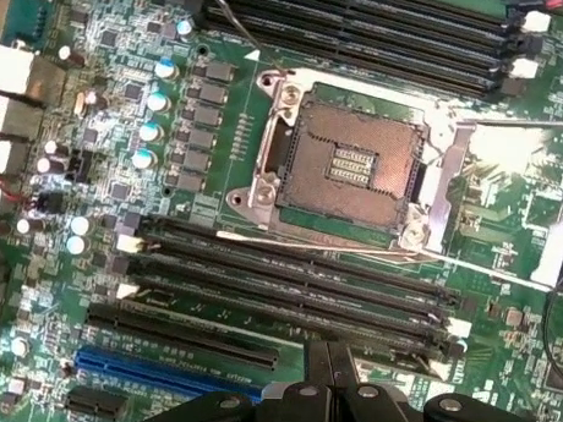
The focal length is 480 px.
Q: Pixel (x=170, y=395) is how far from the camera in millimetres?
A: It's roughly 227 mm from the lens.
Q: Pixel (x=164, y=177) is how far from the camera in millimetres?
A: It's roughly 224 mm from the lens.
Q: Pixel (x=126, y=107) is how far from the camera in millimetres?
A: It's roughly 224 mm from the lens.
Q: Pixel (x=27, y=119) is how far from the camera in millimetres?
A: It's roughly 213 mm from the lens.
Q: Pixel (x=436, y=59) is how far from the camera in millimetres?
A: It's roughly 216 mm from the lens.
